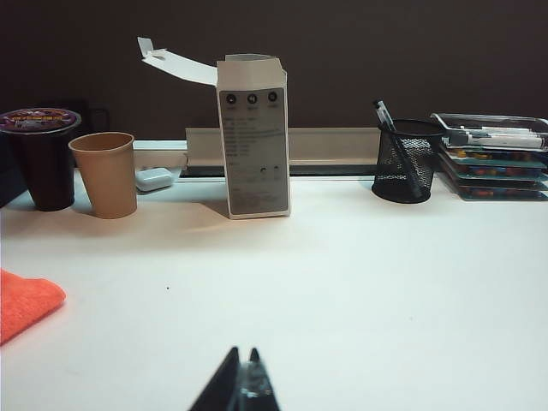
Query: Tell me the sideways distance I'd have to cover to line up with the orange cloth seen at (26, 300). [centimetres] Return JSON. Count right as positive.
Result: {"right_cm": -20.7}
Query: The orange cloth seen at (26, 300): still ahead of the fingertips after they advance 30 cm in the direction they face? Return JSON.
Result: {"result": false}
